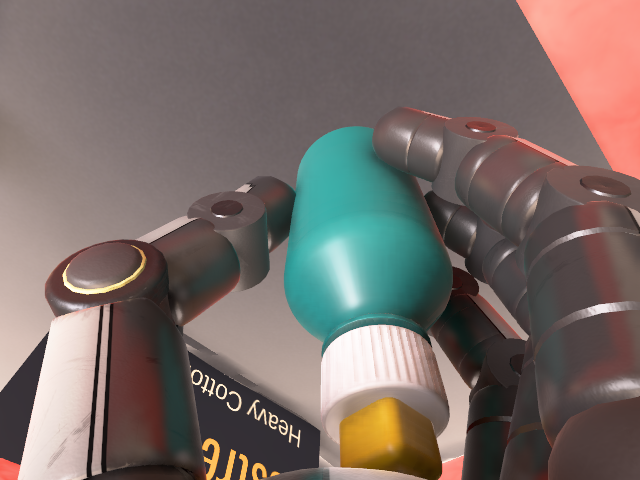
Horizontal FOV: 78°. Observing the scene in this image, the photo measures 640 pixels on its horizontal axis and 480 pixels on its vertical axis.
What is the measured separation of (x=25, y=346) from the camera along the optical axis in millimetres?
482

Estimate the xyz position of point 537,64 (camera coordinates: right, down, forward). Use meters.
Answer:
(0.151, -0.122, 0.273)

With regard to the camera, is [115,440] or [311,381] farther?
[311,381]

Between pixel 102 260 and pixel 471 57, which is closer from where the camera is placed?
pixel 102 260

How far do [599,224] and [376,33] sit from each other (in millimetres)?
240

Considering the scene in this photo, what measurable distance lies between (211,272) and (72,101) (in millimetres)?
274

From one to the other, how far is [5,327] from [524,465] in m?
0.570

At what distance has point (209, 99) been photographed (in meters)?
0.298

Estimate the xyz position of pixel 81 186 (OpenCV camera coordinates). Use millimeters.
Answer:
(-211, -47, 347)

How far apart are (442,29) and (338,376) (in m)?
0.260

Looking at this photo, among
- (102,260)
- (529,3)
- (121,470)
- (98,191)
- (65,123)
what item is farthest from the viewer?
(98,191)

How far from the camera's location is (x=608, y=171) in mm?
91

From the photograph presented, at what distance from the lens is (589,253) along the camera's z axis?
6.7cm

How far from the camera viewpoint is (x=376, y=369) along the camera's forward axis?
8.0 centimetres

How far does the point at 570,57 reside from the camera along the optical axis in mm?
272

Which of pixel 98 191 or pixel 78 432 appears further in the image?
pixel 98 191

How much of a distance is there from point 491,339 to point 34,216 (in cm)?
40.7

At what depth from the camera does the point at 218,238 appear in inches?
4.69

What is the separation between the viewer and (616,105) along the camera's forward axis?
0.947 ft

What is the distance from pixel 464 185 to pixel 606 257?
5.1 centimetres

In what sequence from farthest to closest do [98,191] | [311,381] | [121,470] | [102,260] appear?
[311,381] > [98,191] > [102,260] > [121,470]

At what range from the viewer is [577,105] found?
29.0cm

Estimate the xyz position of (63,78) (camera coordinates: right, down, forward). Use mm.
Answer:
(-192, -121, 294)
